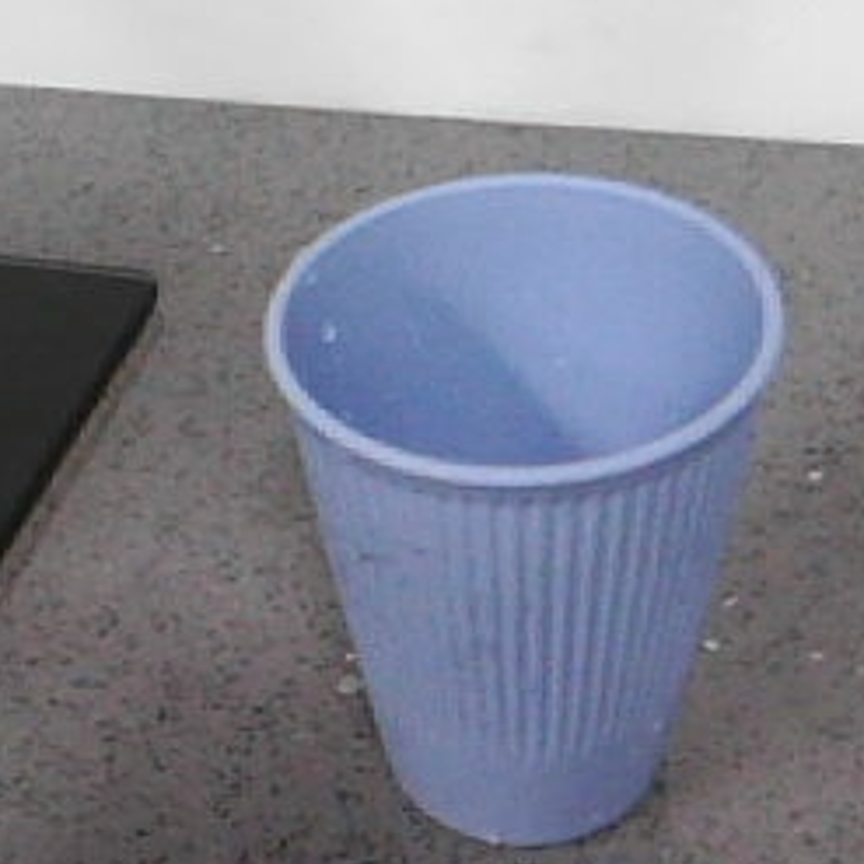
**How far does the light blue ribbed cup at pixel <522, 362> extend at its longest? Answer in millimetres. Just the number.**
116

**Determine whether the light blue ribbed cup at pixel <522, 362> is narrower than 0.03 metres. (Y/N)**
N

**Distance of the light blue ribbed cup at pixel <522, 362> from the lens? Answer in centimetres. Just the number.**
32.3

